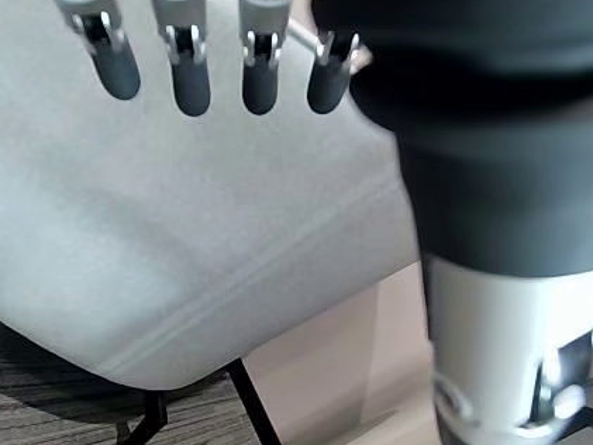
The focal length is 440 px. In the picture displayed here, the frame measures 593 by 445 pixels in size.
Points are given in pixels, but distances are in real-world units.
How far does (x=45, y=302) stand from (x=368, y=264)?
0.371 meters

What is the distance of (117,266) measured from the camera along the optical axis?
446 mm

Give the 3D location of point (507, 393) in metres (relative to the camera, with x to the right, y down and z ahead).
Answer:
(0.037, 0.030, 0.079)

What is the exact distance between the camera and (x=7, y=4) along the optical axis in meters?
0.341

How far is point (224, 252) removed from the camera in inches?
18.42

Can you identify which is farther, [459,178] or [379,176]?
[379,176]

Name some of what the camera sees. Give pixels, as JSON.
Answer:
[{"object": "grey upholstered chair", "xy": [68, 207]}]

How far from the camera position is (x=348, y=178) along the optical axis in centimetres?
45.6

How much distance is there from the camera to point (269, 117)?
0.411m

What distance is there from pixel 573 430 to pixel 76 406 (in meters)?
0.618

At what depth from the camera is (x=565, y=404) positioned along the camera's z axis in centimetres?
8.1

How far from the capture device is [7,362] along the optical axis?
55.9 centimetres

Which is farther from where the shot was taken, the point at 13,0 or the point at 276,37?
the point at 13,0

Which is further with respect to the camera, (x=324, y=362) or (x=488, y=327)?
(x=324, y=362)

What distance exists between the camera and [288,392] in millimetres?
1037

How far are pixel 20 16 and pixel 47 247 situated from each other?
0.668 feet

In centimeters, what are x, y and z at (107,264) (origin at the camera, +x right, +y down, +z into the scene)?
(-20.0, 4.4, 44.3)

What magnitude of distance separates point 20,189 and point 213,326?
0.259 meters
